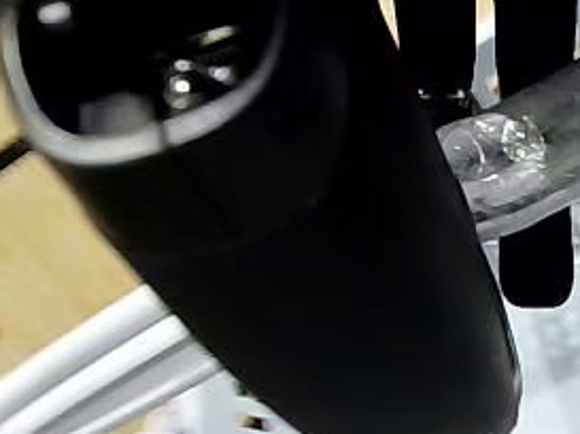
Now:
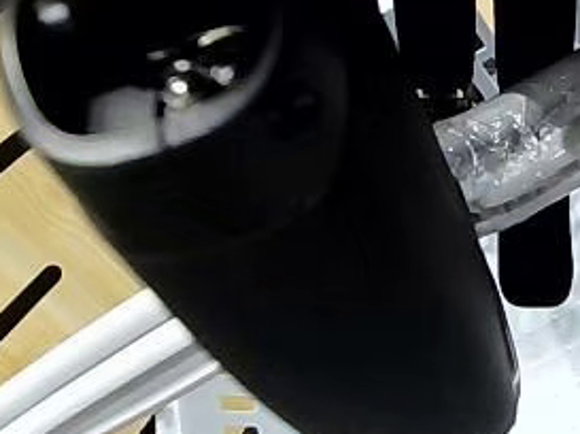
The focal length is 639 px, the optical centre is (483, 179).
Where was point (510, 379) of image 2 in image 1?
on the gripper
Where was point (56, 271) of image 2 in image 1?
out of view
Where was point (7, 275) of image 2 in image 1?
out of view
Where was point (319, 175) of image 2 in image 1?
on the gripper
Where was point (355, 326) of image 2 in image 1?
on the gripper
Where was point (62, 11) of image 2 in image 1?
on the gripper
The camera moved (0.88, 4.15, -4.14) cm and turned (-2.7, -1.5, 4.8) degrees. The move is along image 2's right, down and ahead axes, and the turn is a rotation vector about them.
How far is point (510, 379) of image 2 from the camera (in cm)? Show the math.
In image 1: it moves with the camera, so can't triangulate
Depth ≈ 9.5 cm
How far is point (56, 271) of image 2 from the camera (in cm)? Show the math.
In image 1: out of view, so can't triangulate
Depth ≈ 51.3 cm
